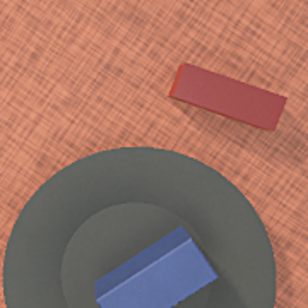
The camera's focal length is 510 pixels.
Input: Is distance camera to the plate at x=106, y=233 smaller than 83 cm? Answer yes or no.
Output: yes
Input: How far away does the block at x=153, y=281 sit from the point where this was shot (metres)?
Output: Roughly 0.318 m from the viewpoint.
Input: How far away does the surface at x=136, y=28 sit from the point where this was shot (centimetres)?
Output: 33.9 cm or so.
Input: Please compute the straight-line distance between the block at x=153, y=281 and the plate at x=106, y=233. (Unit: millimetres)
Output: About 47 mm, straight-line.
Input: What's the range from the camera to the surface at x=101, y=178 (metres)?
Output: I'd estimate 0.334 m.
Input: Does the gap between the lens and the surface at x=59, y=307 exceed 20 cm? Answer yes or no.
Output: yes
